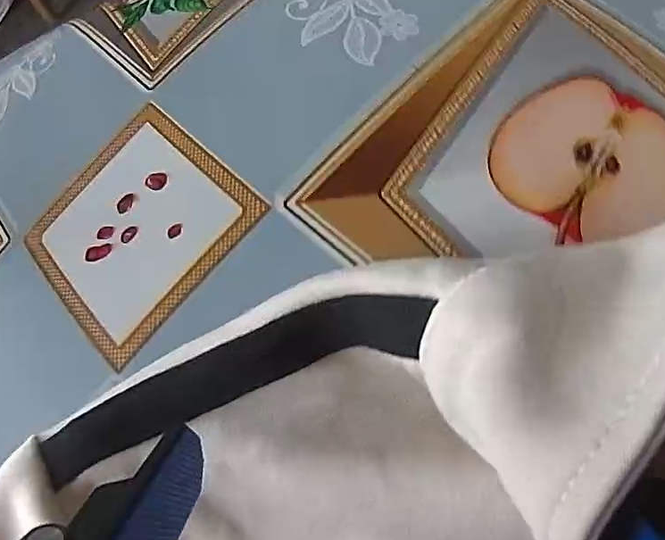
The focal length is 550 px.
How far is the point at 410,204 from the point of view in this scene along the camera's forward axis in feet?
0.516

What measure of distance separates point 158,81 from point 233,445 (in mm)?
133

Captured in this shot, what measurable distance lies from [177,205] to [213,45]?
66 millimetres

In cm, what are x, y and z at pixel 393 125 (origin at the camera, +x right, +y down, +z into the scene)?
(1.8, -4.5, 16.7)

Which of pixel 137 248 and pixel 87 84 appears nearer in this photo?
pixel 137 248

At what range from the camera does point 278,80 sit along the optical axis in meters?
0.179

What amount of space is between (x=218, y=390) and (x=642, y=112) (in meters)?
0.157

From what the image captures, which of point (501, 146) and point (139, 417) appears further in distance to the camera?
point (501, 146)

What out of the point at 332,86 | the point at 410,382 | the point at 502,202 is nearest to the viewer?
the point at 410,382

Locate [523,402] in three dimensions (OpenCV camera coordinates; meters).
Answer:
(0.033, 0.023, 0.090)

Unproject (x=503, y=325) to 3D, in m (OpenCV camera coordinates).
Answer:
(0.033, 0.010, 0.101)

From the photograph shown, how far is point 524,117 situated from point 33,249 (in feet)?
0.562

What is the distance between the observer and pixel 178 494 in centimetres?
10.1

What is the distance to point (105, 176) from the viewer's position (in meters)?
0.178

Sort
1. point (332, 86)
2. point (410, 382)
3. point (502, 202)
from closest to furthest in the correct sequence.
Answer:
point (410, 382) < point (502, 202) < point (332, 86)

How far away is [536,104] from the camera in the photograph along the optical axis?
6.38 inches

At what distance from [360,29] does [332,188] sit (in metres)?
0.064

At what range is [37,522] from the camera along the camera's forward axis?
122 millimetres

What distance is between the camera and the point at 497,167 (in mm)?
157

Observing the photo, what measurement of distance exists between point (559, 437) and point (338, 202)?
0.098 metres

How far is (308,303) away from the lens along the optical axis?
13.3 centimetres

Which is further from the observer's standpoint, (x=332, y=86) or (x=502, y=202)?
(x=332, y=86)

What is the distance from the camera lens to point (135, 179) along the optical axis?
17.6 centimetres
